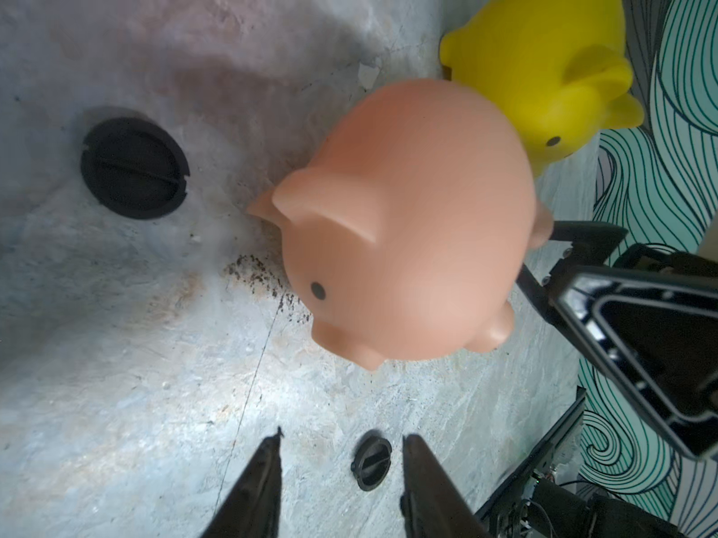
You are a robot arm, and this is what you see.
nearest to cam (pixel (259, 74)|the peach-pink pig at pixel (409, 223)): the peach-pink pig at pixel (409, 223)
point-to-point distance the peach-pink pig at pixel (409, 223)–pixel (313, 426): 15 centimetres
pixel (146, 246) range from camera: 12 centimetres
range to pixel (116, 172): 11 centimetres
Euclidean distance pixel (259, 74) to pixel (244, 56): 1 centimetre
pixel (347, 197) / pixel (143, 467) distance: 14 centimetres
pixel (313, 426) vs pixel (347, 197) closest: pixel (347, 197)
